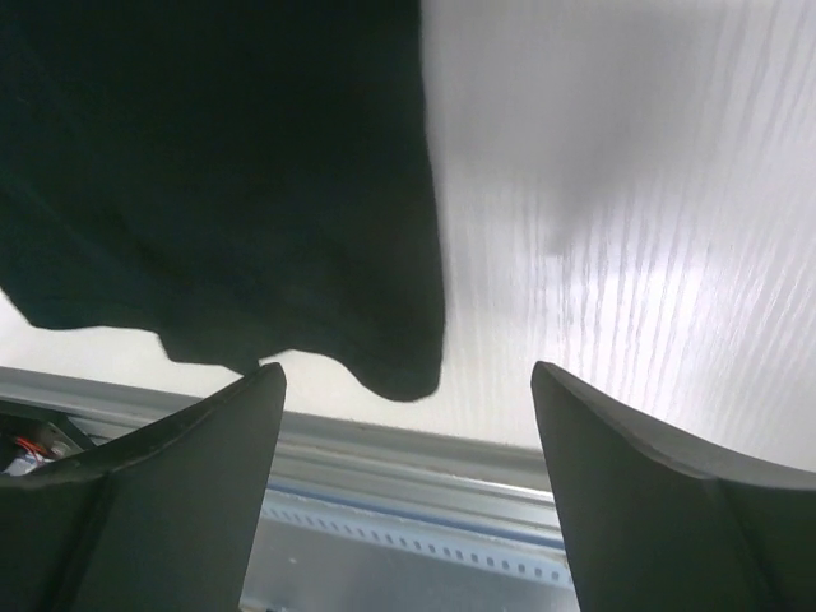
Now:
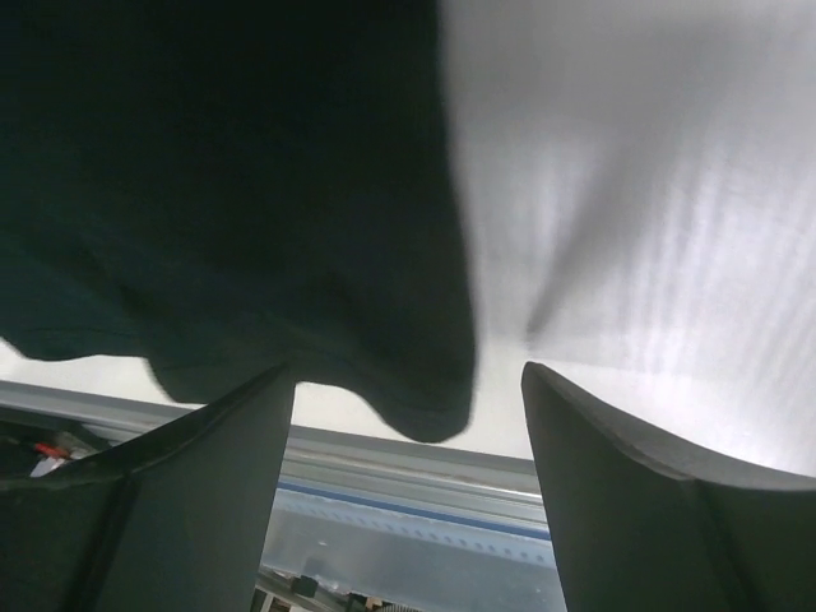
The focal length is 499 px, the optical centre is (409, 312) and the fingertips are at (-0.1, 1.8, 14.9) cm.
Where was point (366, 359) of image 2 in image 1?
[351, 318]
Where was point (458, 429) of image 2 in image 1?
[428, 391]
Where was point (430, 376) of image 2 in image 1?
[406, 334]
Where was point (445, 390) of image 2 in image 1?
[418, 349]
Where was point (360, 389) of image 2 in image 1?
[340, 356]
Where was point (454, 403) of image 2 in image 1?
[426, 360]
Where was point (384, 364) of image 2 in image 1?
[367, 321]
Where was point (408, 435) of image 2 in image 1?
[385, 397]
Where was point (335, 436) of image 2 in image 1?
[315, 423]
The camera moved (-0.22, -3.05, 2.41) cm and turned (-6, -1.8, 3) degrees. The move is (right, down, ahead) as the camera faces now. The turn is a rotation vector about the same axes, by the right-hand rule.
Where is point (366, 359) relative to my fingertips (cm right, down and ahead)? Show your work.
Match in image 1: (351, 318)
Lens distortion: small
With the camera's turn undone = (351, 318) rotated by (6, 1.8, -3) degrees = (366, 268)
Disparity in y = 268 − 359 = -91 px
Pixels from centre = 268 − 312 = -44 px
Depth = (focal length × move down − pixels from centre × move ahead) ÷ disparity = (499 × (-3.05) − (-44) × 2.41) ÷ (-91) = (-1521.95 − (-106.04)) ÷ (-91) = -1415.91 ÷ (-91) = 15.6 cm
Right of the camera = (x − centre x) × depth ÷ focal length = (366 − 409) × 15.6 ÷ 499 = -1.3 cm
Down from the camera = (y − centre y) × depth ÷ focal length = (359 − 312) × 15.6 ÷ 499 = 1.5 cm
From the fingertips = (right, down, depth) − fingertips = (-1.3, 1.5, 15.6) − (-0.1, 1.8, 14.9) = (-1.2, -0.3, 0.7) cm
Between the fingers? maybe
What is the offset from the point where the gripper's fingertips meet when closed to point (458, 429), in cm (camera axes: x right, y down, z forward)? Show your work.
Match in image 1: (428, 391)
Lens distortion: small
With the camera's turn undone = (428, 391) rotated by (6, 1.8, -3) degrees = (446, 337)
Disparity in y = 337 − 429 = -92 px
Pixels from centre = 337 − 312 = 25 px
Depth = (focal length × move down − pixels from centre × move ahead) ÷ disparity = (499 × (-3.05) − 25 × 2.41) ÷ (-92) = (-1521.95 − 60.25) ÷ (-92) = -1582.2 ÷ (-92) = 17.2 cm
Right of the camera = (x − centre x) × depth ÷ focal length = (458 − 409) × 17.2 ÷ 499 = 1.7 cm
Down from the camera = (y − centre y) × depth ÷ focal length = (429 − 312) × 17.2 ÷ 499 = 4.0 cm
From the fingertips = (right, down, depth) − fingertips = (1.7, 4.0, 17.2) − (-0.1, 1.8, 14.9) = (1.8, 2.2, 2.3) cm
Between the fingers? no
